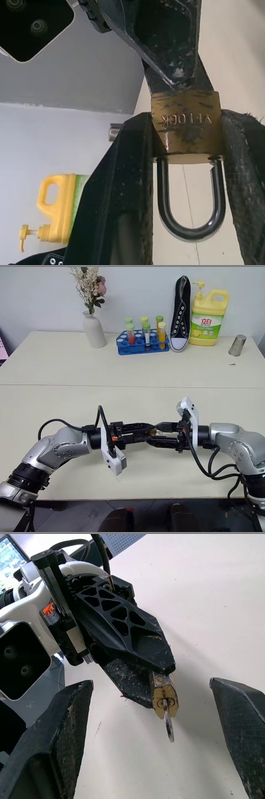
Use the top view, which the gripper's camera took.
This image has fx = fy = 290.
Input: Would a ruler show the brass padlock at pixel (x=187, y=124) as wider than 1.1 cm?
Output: Yes.
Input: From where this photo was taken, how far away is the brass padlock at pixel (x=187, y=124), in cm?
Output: 8.9
